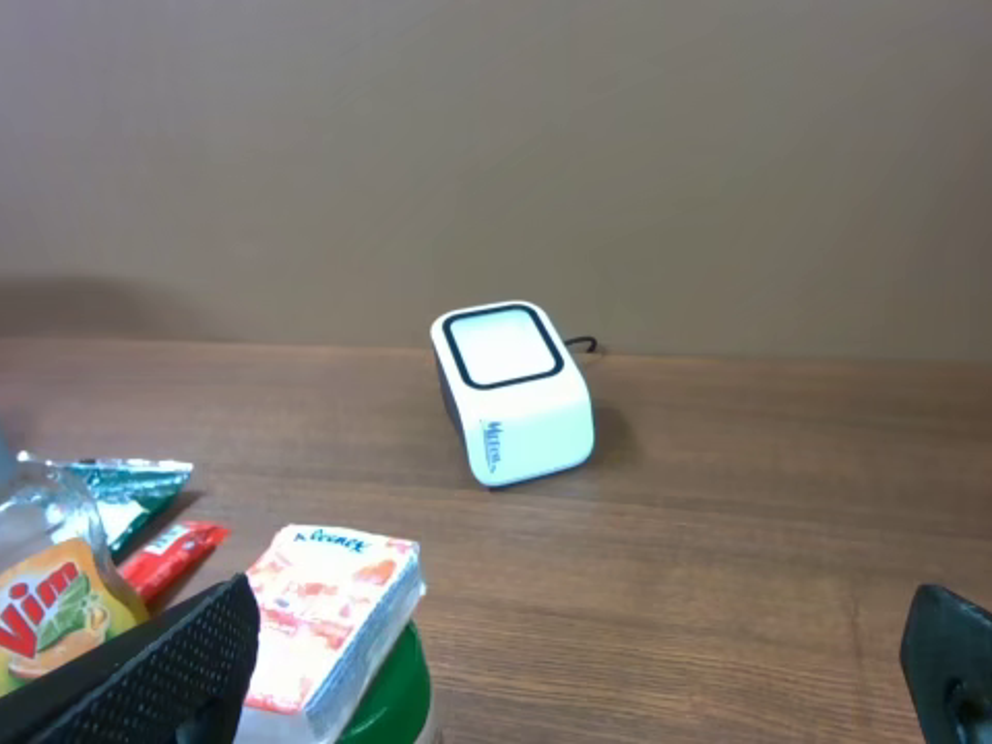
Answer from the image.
[request] Does reaching the bottle near (29, 596) mean moving the hand left or right? Answer in a sentence.
[reply] Pretty sure it's left.
[request] Distance from the jaw tips to the bottle near (29, 596) along the approach axis? Tell me briefly.
[reply] 4.2 inches.
